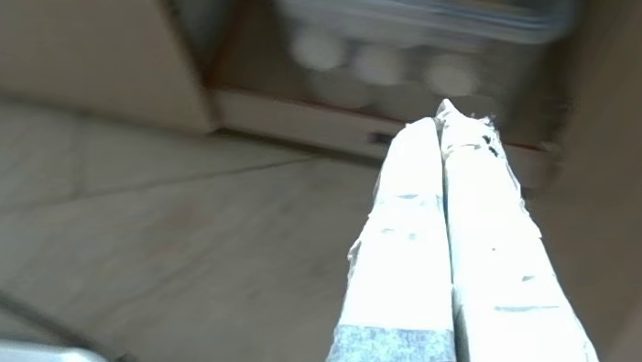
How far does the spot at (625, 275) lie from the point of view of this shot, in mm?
Approximately 384 mm
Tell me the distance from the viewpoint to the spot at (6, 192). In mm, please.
Approximately 814 mm
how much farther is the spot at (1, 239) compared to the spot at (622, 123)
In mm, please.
Approximately 377 mm
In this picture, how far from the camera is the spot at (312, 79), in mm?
Approximately 699 mm
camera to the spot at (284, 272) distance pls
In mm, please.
Approximately 742 mm
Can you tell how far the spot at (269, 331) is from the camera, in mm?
Approximately 713 mm
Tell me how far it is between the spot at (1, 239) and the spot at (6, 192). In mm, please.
Approximately 64 mm
